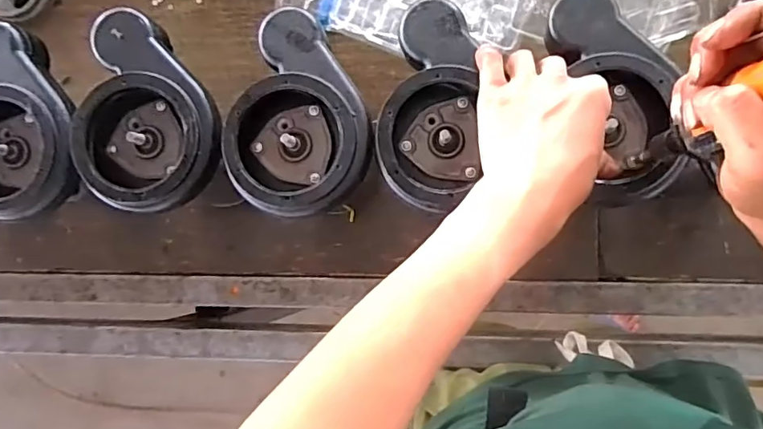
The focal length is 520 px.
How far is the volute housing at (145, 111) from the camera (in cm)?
44.7
